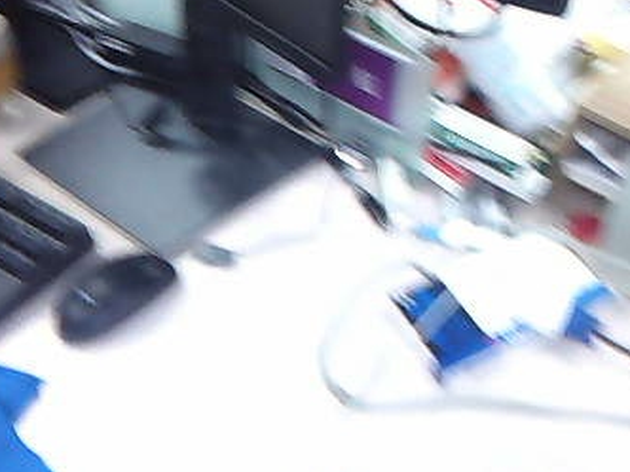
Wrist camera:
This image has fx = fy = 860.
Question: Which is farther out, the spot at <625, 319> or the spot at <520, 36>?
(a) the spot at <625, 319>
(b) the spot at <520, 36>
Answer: (b)

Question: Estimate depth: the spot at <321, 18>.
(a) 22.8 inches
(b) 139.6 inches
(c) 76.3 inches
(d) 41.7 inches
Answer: (a)

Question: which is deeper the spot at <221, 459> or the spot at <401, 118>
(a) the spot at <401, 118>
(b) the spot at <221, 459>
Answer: (a)

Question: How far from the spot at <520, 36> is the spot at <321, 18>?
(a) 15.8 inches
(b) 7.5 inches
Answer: (a)

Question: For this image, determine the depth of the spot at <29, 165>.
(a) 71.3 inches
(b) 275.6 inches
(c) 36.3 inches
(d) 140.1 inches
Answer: (c)

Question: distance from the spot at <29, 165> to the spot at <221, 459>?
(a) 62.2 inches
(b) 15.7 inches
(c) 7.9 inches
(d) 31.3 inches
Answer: (b)

